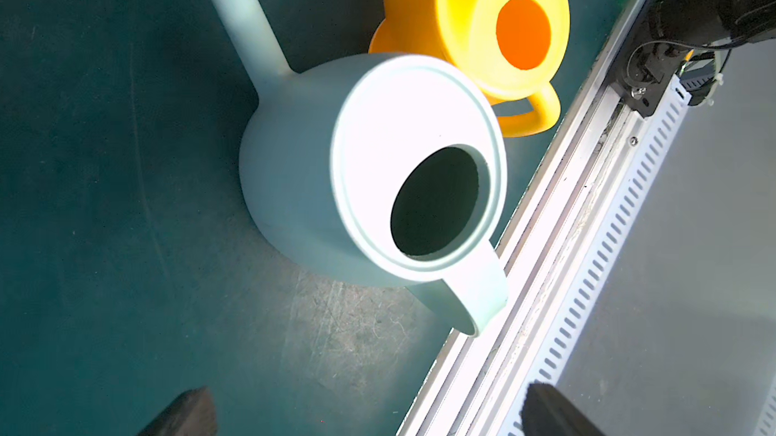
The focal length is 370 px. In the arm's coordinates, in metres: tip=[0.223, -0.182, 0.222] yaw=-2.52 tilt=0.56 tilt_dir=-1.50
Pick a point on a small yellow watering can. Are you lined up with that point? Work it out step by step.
Small yellow watering can: at (478, 9)
Where the gripper would land: (288, 241)
Error right in the image ~ 0.089 m
Error up in the image ~ 0.133 m
Image right, in the arm's axes = (cos(yaw), sin(yaw)) = (cos(-2.52), sin(-2.52)) = (-0.813, -0.582)
Image up, in the arm's axes = (-sin(yaw), cos(yaw)) = (0.582, -0.813)
Move = error right * image right + error up * image up = 0.089 * (-0.813, -0.582) + 0.133 * (0.582, -0.813) = (0.005, -0.160) m
Target = tip + move = (0.223, -0.182) + (0.005, -0.160) = (0.228, -0.342) m
Length of the move = sqrt(0.005**2 + (-0.160)**2) = 0.160 m
Lined up (within 0.02 m)? 0.160 >= 0.02, so no
